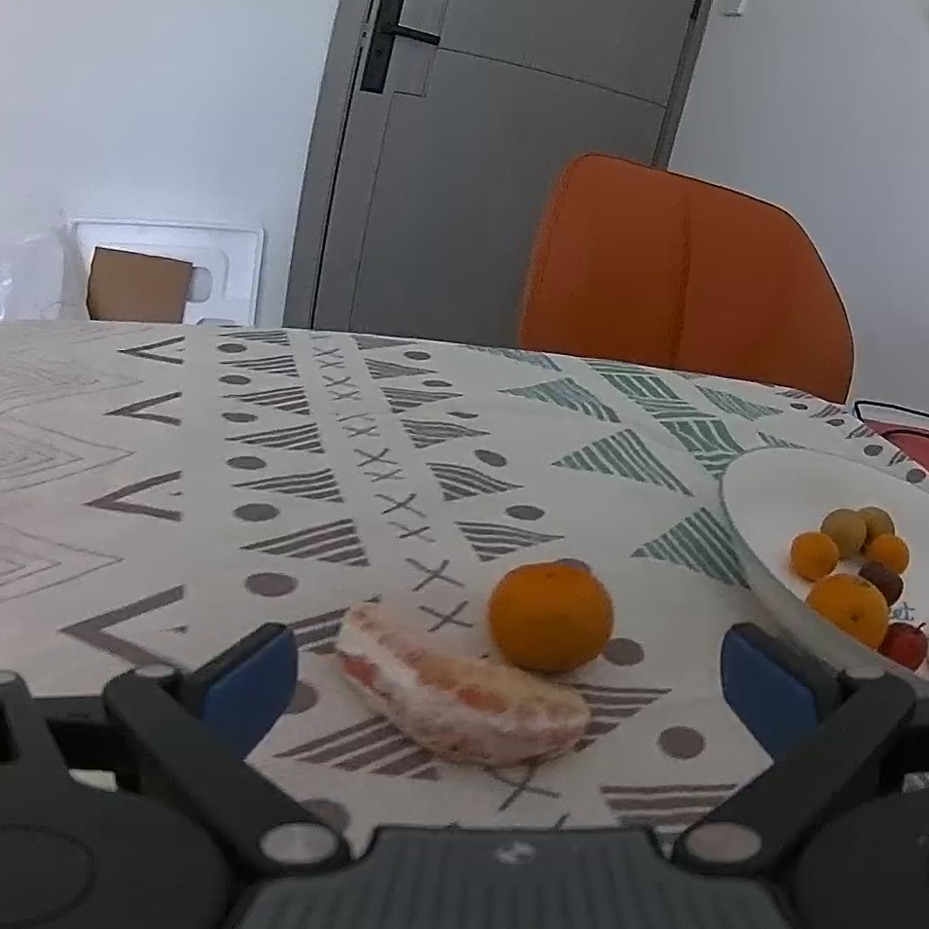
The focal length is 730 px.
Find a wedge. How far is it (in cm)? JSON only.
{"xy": [463, 696], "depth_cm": 20.4}
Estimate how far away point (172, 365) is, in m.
0.39
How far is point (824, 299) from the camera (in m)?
0.85
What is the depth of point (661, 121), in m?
1.66
